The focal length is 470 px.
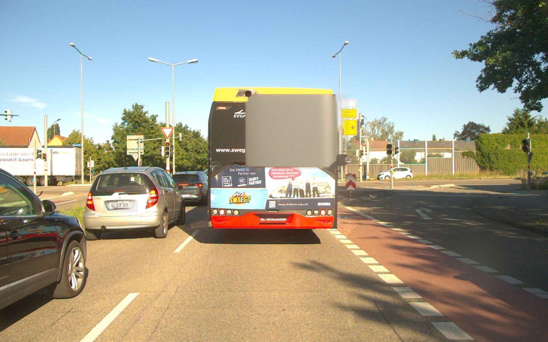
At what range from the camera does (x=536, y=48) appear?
41.1 ft

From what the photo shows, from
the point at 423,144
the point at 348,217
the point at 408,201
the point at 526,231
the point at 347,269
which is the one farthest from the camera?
the point at 423,144

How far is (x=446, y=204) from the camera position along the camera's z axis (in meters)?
20.5

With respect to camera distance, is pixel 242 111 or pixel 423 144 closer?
pixel 242 111

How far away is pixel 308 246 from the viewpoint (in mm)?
9474

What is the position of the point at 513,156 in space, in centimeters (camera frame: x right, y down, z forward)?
(3306, -188, 6499)

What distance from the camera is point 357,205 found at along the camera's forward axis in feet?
64.9

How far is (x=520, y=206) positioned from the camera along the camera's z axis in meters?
17.6

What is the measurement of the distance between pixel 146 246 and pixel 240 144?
9.27ft

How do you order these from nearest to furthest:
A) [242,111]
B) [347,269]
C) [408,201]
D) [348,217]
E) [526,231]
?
1. [347,269]
2. [242,111]
3. [526,231]
4. [348,217]
5. [408,201]

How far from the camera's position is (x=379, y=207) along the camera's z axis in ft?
62.4

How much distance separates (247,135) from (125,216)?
3.36 metres

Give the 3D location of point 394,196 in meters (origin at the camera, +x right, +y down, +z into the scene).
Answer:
(6.60, 1.32, 25.73)

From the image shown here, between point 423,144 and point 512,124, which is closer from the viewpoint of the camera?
point 423,144

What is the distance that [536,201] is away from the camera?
755 inches

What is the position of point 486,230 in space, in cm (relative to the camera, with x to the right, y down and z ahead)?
(549, 148, 1220)

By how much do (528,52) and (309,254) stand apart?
28.4 feet

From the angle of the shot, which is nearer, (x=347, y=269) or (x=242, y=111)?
(x=347, y=269)

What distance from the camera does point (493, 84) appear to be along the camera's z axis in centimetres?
1466

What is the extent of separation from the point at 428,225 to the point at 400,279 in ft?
23.0

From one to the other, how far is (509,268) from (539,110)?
473 inches

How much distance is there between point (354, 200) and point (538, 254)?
1415 centimetres

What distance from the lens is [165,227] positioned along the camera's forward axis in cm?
1072
